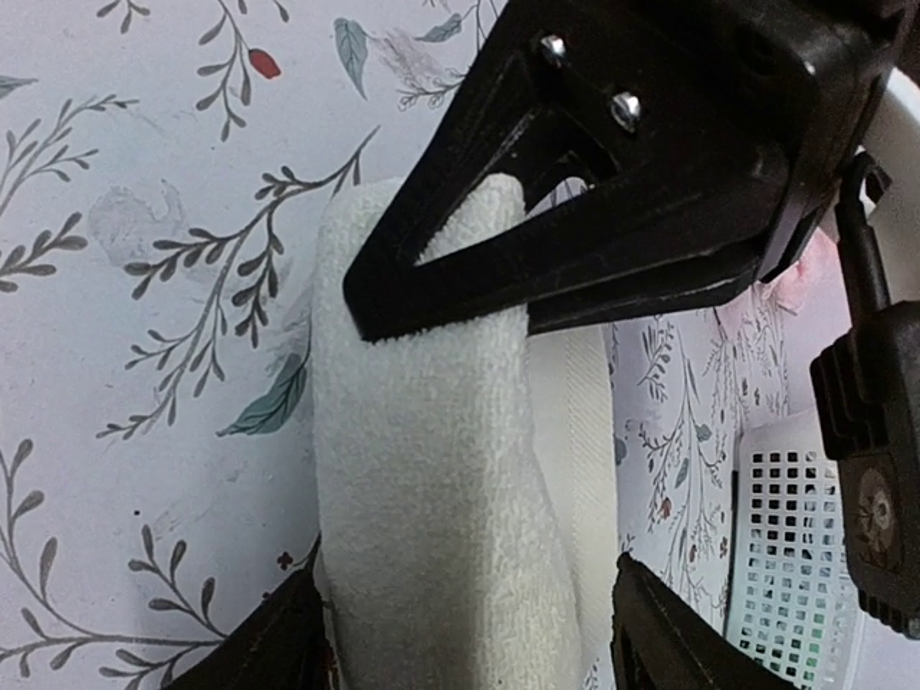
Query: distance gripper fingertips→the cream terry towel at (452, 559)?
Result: 2.4 centimeters.
